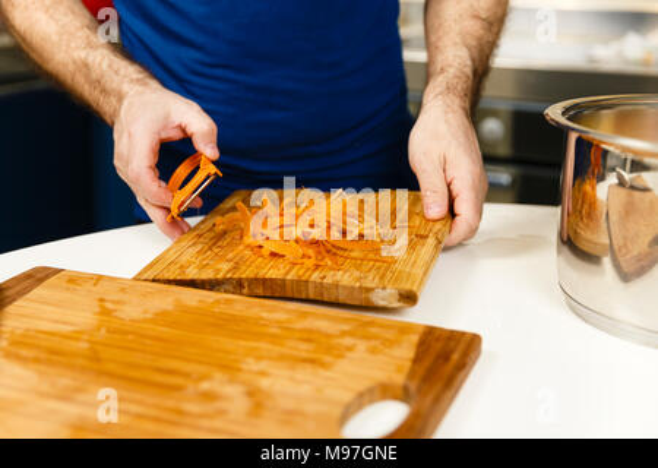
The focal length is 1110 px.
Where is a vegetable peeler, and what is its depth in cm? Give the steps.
Position in the image: (192, 185)
Endpoints: (167, 220), (206, 157)
Apparent span = sqrt((206 - 167)^2 + (220 - 157)^2) = 74 px
Real span ≈ 7.5 cm
Depth = focal length * real span / apparent span = 1110 * 7.5 / 74 = 112.5 cm
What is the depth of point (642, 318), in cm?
92.3
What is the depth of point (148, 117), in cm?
110.5
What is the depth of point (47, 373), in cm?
87.9
